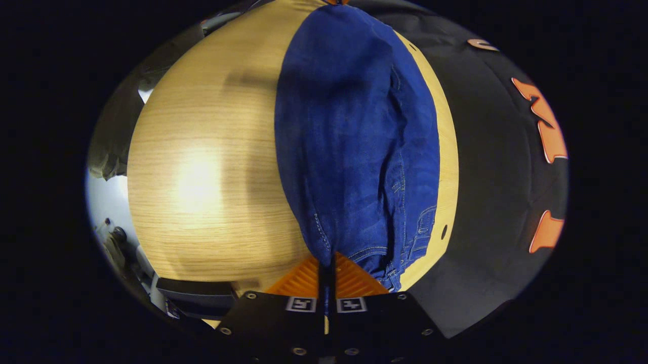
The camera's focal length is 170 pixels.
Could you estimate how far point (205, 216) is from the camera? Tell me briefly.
Approximately 8.4 cm.
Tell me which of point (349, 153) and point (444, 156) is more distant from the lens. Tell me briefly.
It's point (444, 156).
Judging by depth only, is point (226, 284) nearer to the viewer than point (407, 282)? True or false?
True
